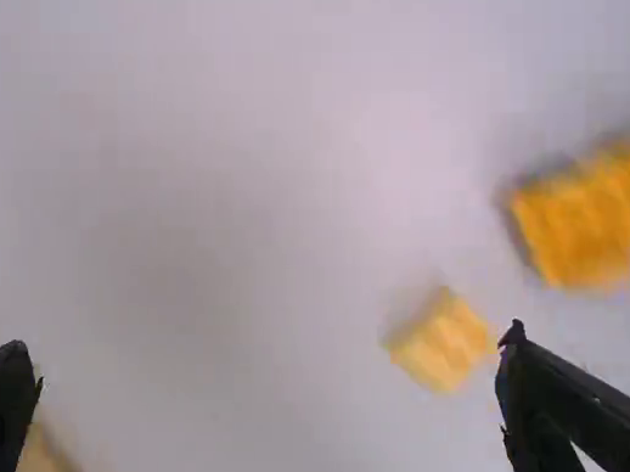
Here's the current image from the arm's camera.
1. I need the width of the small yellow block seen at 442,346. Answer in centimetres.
Roughly 4.9 cm.
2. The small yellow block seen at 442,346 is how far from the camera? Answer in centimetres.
Roughly 26.5 cm.
